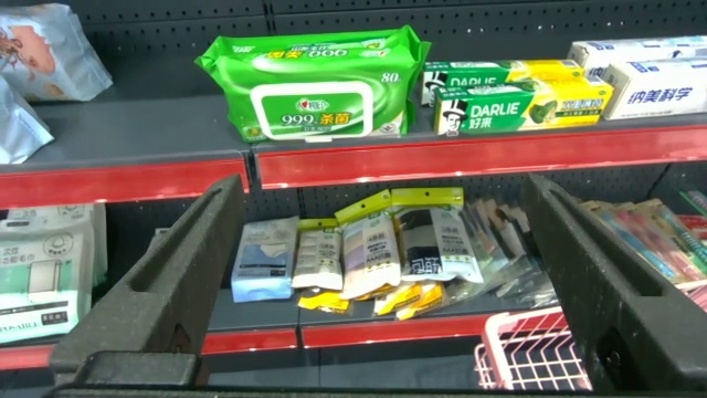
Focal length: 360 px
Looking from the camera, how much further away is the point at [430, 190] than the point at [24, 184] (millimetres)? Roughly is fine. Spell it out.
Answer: four hundred seven millimetres
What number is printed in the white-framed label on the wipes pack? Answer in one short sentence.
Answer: The label is marked with the number 999.
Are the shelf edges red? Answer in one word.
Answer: Yes
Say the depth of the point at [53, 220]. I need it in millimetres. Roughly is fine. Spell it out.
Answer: seven hundred forty-six millimetres
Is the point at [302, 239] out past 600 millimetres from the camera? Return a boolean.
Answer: true
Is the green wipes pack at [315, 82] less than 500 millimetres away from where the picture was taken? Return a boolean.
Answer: true
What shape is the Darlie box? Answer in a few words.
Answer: A long rectangular box.
